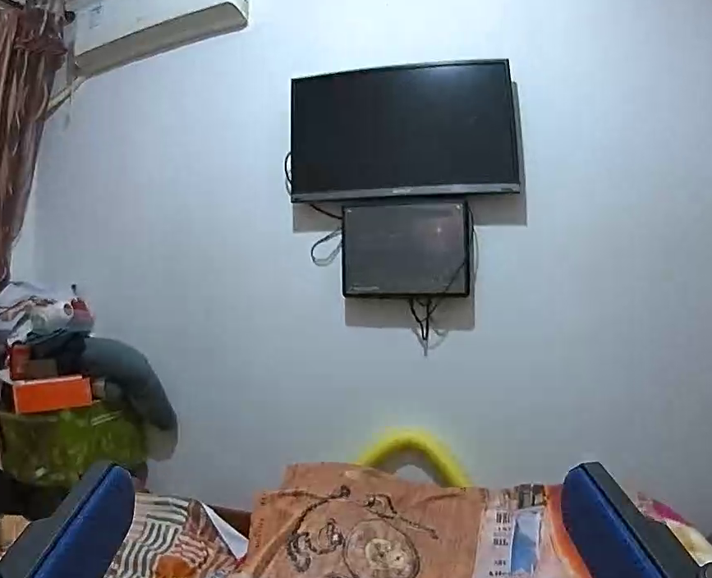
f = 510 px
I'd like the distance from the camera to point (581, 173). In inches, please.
It's roughly 57.7 in from the lens.

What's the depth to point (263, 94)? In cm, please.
Somewhere near 174.6 cm.

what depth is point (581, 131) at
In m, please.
It's 1.461 m away.

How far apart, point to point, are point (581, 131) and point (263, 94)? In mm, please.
roughly 1109 mm

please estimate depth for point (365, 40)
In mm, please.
About 1644 mm from the camera.

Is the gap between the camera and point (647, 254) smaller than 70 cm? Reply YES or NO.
NO

